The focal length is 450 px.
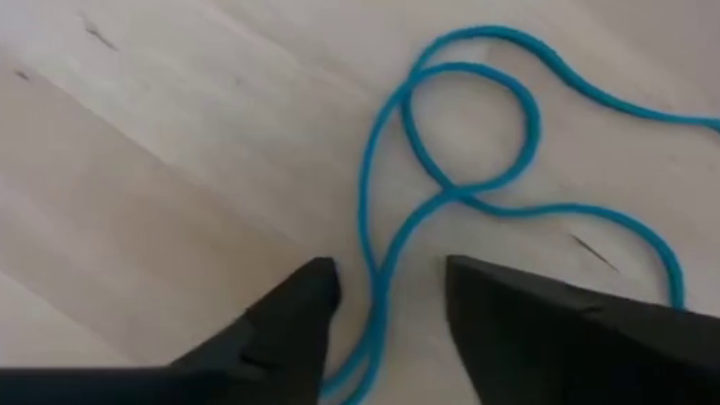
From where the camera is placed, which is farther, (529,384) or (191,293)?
(191,293)

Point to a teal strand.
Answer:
[376, 317]

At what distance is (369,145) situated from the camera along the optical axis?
0.096 m

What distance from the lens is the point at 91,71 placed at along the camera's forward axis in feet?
0.298

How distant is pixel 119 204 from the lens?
94 mm

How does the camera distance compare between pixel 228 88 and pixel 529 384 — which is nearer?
pixel 529 384

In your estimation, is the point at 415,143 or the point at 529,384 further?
the point at 415,143

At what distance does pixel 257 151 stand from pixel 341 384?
0.055m

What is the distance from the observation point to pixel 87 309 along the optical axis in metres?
0.095

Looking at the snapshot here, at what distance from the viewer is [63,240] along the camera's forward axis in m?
0.094

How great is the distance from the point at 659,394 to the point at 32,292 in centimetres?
11.1

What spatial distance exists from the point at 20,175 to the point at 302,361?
0.239 feet

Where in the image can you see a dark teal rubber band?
(459, 151)

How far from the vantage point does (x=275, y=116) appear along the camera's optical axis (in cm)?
9.5

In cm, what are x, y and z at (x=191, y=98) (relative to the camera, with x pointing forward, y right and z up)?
(9.3, -3.5, 2.2)

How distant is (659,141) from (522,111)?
32 millimetres

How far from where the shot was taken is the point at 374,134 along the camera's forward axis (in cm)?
9.6

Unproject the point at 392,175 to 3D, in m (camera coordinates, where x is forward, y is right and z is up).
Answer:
(0.098, 0.007, 0.006)

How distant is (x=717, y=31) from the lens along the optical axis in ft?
0.330
